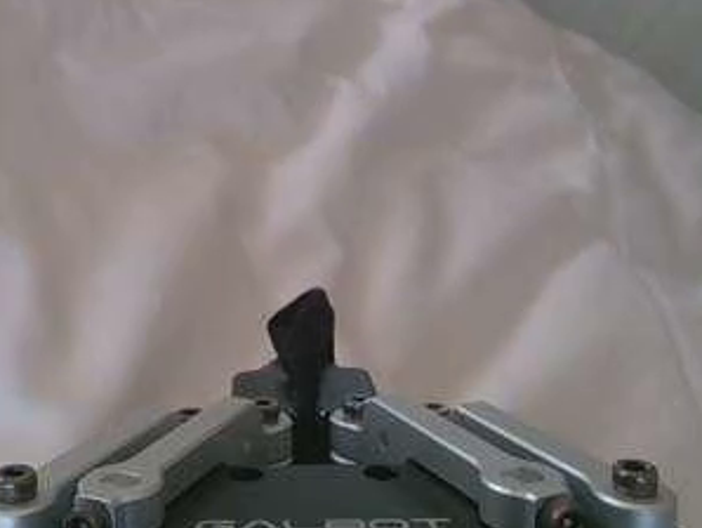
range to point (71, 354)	0.238 meters
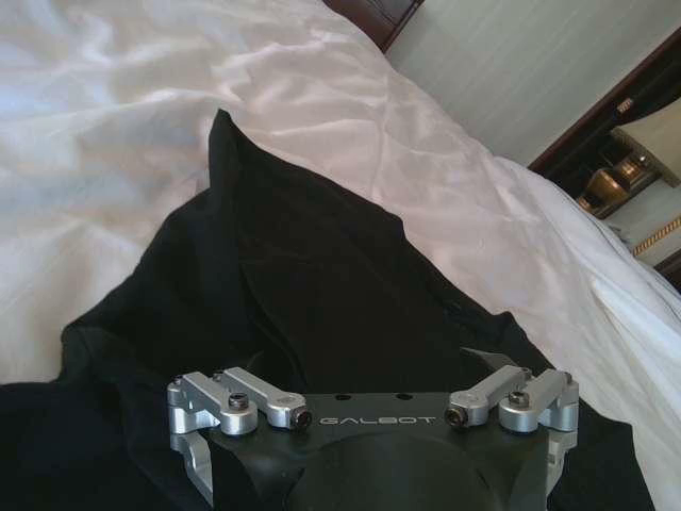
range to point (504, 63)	3.102 meters
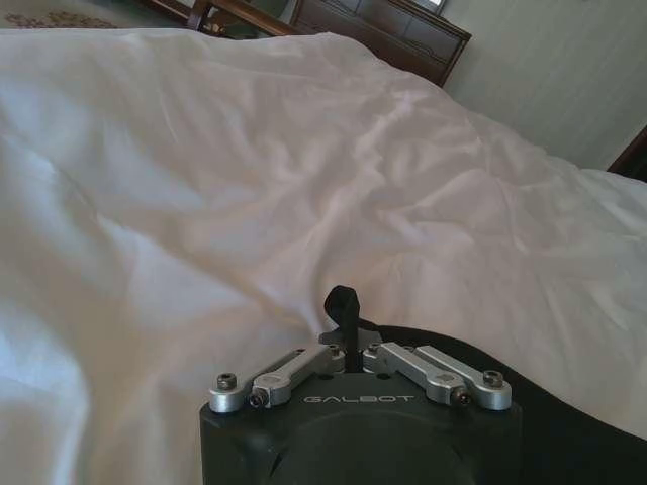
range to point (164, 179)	0.244 meters
